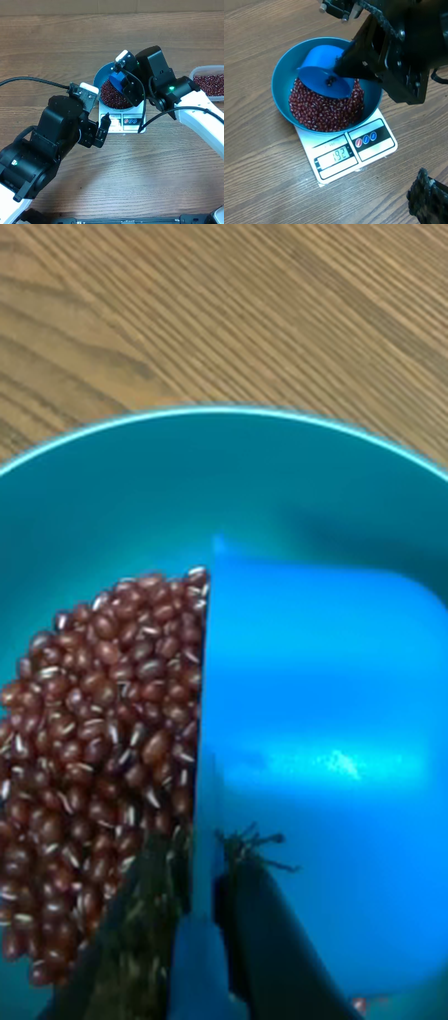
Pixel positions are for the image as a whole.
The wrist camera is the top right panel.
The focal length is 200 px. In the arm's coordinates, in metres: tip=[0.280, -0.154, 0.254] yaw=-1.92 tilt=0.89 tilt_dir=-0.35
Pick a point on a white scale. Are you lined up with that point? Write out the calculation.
White scale: pixel (330, 163)
Going straight down, the gripper lands at: (318, 200)
Error right in the picture ≈ 0.021 m
Error up in the picture ≈ 0.057 m
Picture right, in the arm's axes = (cos(yaw), sin(yaw)) = (cos(-1.92), sin(-1.92)) = (-0.342, -0.940)
Picture up, in the arm's axes = (-sin(yaw), cos(yaw)) = (0.940, -0.342)
Move = error right * picture right + error up * picture up = 0.021 * (-0.342, -0.940) + 0.057 * (0.940, -0.342) = (0.046, -0.039) m
Target = tip + move = (0.280, -0.154) + (0.046, -0.039) = (0.326, -0.193) m
Length of the move = sqrt(0.046^2 + (-0.039)^2) = 0.060 m
Lined up (within 0.02 m)? 0.060 >= 0.02, so no
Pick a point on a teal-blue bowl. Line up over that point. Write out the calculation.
Teal-blue bowl: pixel (282, 81)
Going straight down, the gripper lands at: (318, 200)
Error right in the picture ≈ -0.060 m
Error up in the picture ≈ 0.177 m
Picture right, in the arm's axes = (cos(yaw), sin(yaw)) = (cos(-1.92), sin(-1.92)) = (-0.342, -0.940)
Picture up, in the arm's axes = (-sin(yaw), cos(yaw)) = (0.940, -0.342)
Move = error right * picture right + error up * picture up = -0.060 * (-0.342, -0.940) + 0.177 * (0.940, -0.342) = (0.187, -0.004) m
Target = tip + move = (0.280, -0.154) + (0.187, -0.004) = (0.467, -0.158) m
Length of the move = sqrt(0.187^2 + (-0.004)^2) = 0.187 m
Already lined up (within 0.02 m)? 0.187 >= 0.02, so no
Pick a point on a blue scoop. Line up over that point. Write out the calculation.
Blue scoop: pixel (321, 68)
Going straight down, the gripper lands at: (318, 200)
Error right in the picture ≈ 0.004 m
Error up in the picture ≈ 0.159 m
Picture right, in the arm's axes = (cos(yaw), sin(yaw)) = (cos(-1.92), sin(-1.92)) = (-0.342, -0.940)
Picture up, in the arm's axes = (-sin(yaw), cos(yaw)) = (0.940, -0.342)
Move = error right * picture right + error up * picture up = 0.004 * (-0.342, -0.940) + 0.159 * (0.940, -0.342) = (0.148, -0.058) m
Target = tip + move = (0.280, -0.154) + (0.148, -0.058) = (0.428, -0.212) m
Length of the move = sqrt(0.148^2 + (-0.058)^2) = 0.159 m
Already lined up (within 0.02 m)? 0.159 >= 0.02, so no
